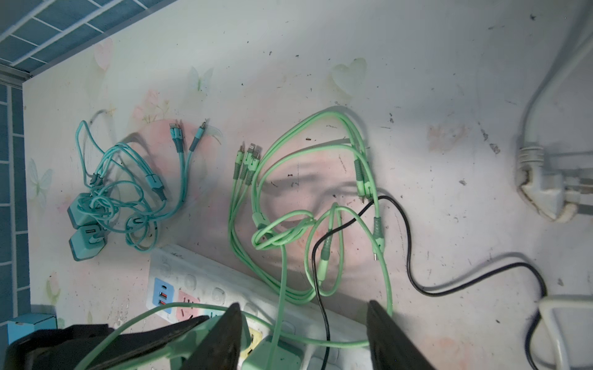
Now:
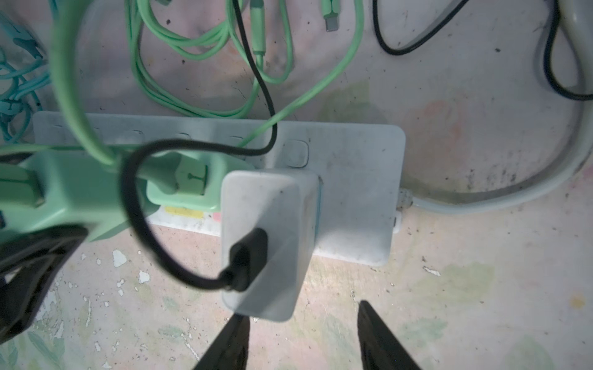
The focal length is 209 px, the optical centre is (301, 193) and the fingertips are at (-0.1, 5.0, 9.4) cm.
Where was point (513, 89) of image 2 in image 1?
[507, 353]
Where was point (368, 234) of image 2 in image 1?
out of view
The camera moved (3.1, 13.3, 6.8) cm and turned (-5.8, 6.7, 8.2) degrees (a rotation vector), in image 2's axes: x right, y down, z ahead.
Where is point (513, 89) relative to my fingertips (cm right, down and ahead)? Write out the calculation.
Same point in image 1: (507, 353)
Lens distortion: small, but non-square pixels can throw off triangulation
Estimated depth ≈ 12.2 cm
Right of the camera ≈ 12.4 cm
Down from the camera ≈ -5.8 cm
Offset = (right, down, depth) - fingertips = (12.4, -5.8, 12.2) - (-0.1, 5.0, 9.4) = (12.5, -10.8, 2.8) cm
Would the fingertips close on that exact spot? no
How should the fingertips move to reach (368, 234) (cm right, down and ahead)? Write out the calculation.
Same point in image 1: out of view, so can't triangulate
Estimated depth ≈ 11.9 cm
Right of the camera = (x - centre x) × depth / focal length = (368 - 301) × 11.9 / 209 = 3.8 cm
Down from the camera = (y - centre y) × depth / focal length = (234 - 193) × 11.9 / 209 = 2.3 cm
Offset = (right, down, depth) - fingertips = (3.8, 2.3, 11.9) - (-0.1, 5.0, 9.4) = (3.9, -2.7, 2.5) cm
Would the fingertips close on that exact spot? no
